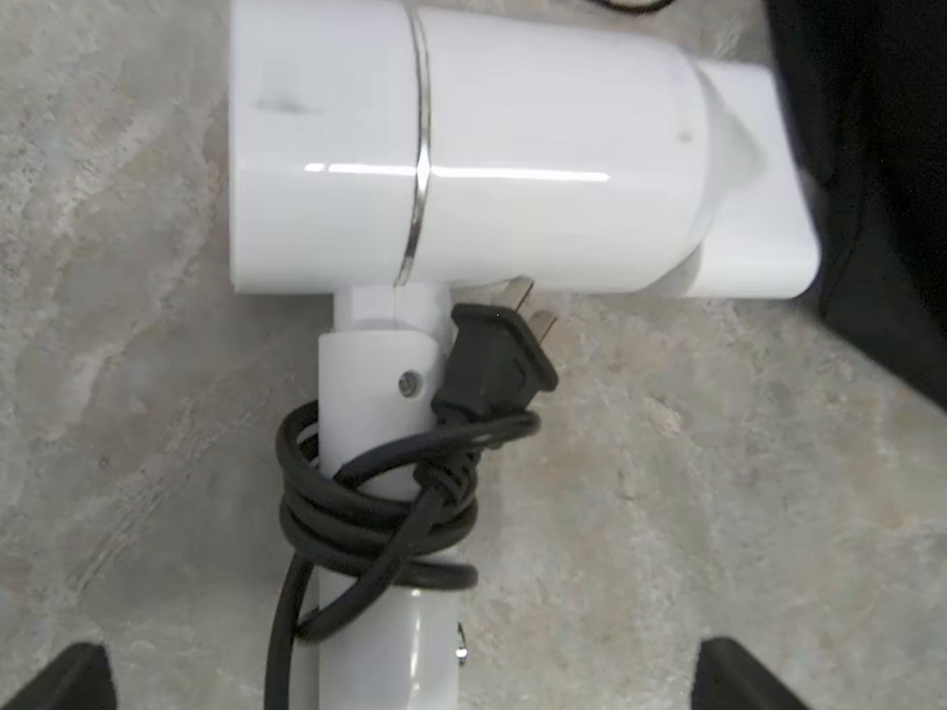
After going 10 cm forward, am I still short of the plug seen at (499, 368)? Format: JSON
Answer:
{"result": false}
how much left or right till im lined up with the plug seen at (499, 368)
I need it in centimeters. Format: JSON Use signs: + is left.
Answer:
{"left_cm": -2.0}
